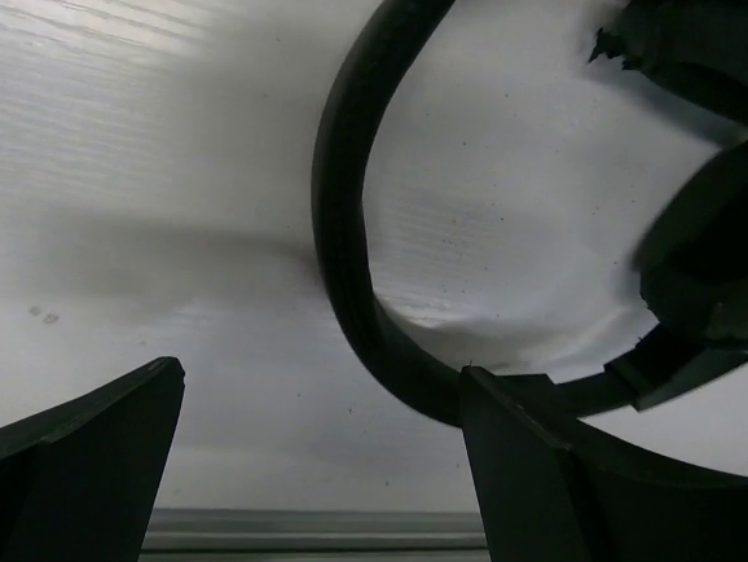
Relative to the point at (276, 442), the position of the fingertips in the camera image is higher.
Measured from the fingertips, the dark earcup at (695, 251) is 144 mm away.
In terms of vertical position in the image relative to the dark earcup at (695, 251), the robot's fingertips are further down.
